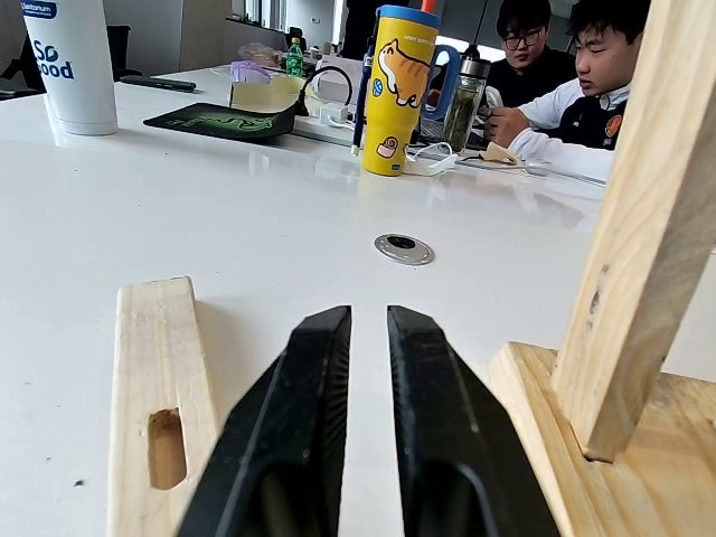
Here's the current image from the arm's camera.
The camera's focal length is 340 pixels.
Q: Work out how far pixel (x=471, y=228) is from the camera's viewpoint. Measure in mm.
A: approximately 403 millimetres
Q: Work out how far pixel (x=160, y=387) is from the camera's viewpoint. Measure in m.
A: approximately 0.139 metres
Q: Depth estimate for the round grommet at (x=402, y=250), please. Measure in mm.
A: approximately 315 millimetres
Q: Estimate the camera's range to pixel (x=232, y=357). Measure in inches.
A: approximately 7.1 inches
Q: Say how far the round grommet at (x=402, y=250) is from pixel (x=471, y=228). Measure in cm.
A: approximately 13.3 centimetres
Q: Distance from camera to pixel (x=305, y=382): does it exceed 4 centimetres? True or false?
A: true
